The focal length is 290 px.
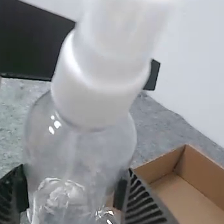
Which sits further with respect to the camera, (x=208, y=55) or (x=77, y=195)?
(x=208, y=55)

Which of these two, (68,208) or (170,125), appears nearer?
(68,208)

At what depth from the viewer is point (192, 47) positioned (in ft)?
1.972

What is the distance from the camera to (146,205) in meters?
0.102

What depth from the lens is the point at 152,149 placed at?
21.47 inches

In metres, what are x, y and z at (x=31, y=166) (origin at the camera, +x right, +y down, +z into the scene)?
(-0.030, 0.021, 0.108)

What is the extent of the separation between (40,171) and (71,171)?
0.013 meters

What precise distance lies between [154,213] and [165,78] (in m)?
0.579

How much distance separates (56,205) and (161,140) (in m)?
0.475

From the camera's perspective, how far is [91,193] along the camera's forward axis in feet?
0.369

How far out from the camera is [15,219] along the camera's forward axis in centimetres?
9.6

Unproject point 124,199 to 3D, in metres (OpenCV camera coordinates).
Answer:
(0.004, 0.032, 0.110)

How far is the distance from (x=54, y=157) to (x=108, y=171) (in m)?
0.021

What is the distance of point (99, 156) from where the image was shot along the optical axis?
101mm

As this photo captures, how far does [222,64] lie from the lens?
0.570 metres

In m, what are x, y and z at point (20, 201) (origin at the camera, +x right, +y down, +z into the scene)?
(-0.035, 0.035, 0.110)

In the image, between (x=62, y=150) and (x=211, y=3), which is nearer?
(x=62, y=150)

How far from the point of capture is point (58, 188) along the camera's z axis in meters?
0.109

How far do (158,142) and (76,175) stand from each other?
474mm

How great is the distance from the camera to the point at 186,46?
0.609m

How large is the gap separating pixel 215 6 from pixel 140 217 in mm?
541
